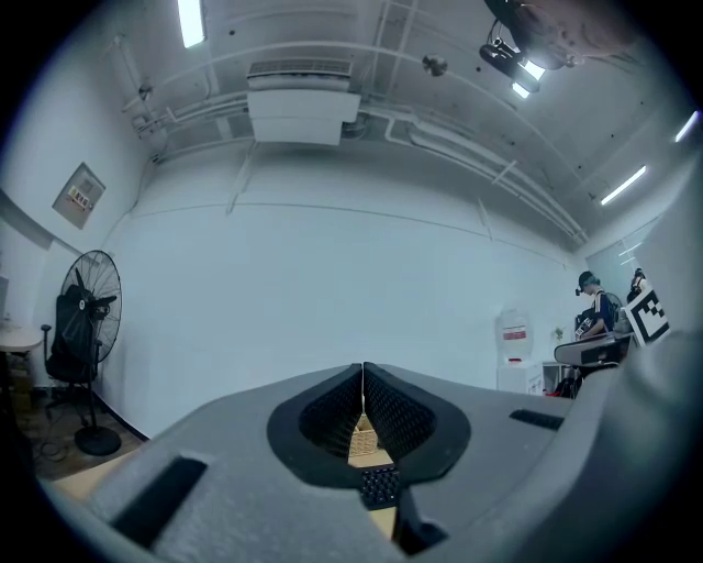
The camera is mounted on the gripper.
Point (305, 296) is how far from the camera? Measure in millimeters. 993mm.
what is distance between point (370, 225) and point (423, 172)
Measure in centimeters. 114.4cm.
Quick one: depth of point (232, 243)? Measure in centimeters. 102.8cm.
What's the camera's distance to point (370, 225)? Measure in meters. 1.243m.
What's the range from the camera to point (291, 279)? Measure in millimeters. 1013mm.
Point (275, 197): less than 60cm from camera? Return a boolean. False
